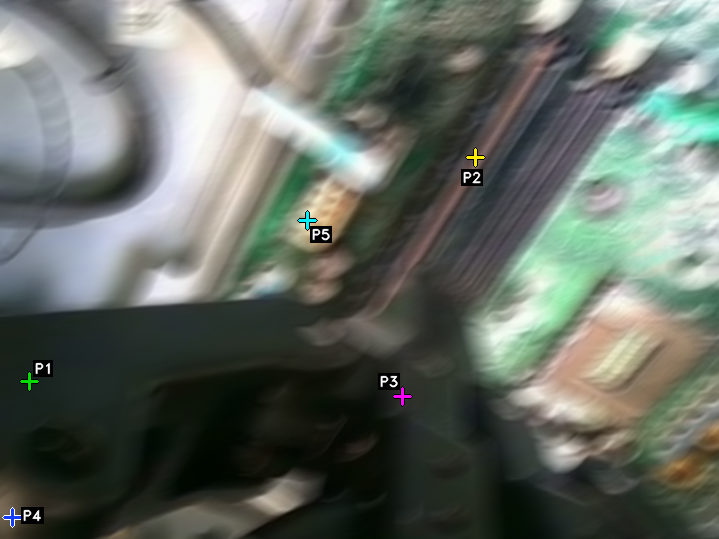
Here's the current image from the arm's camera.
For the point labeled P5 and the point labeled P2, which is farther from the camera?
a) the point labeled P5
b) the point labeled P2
a
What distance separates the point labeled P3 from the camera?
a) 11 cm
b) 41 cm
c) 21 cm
a
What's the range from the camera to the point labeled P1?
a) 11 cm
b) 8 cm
b
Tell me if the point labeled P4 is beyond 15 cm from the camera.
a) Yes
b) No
b
